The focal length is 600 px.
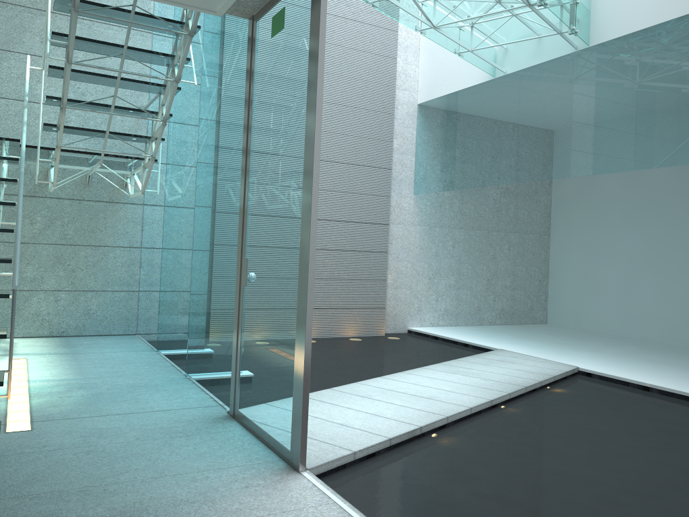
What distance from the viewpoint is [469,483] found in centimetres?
242

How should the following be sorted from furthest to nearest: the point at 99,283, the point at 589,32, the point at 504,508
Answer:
1. the point at 99,283
2. the point at 589,32
3. the point at 504,508

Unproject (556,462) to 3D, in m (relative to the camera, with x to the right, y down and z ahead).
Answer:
(0.97, 1.02, 2.71)

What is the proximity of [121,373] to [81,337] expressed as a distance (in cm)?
163

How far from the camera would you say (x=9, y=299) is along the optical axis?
5.04 metres

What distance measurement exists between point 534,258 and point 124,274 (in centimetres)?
522

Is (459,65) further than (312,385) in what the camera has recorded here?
Yes

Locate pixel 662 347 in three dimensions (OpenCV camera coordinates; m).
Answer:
(3.35, 1.16, 6.28)

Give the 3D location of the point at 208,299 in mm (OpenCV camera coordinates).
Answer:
(-799, 366, 3513)

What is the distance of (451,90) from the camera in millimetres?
6535

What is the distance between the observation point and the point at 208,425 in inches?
112

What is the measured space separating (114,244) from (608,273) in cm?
567

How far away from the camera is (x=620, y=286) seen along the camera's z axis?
717 cm

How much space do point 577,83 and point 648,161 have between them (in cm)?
100

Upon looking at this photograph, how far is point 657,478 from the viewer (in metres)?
2.57

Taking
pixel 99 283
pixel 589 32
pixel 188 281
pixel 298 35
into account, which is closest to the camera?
pixel 298 35

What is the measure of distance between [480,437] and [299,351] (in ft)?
4.13

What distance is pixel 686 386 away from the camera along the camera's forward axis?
428 centimetres

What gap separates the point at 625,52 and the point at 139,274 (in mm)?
4551

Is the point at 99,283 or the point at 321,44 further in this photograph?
the point at 99,283

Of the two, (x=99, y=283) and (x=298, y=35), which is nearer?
(x=298, y=35)

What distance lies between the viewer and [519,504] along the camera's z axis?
87.9 inches

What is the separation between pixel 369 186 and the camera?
21.5 feet
